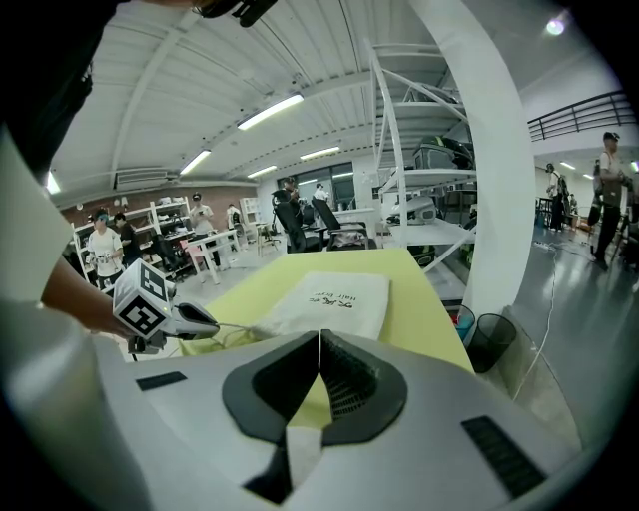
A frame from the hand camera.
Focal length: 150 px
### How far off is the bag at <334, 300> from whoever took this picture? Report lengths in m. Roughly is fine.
0.3 m

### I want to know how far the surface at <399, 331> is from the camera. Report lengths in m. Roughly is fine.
0.2 m

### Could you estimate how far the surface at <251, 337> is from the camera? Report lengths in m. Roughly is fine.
0.3 m

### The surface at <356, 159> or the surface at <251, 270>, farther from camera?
The surface at <356, 159>

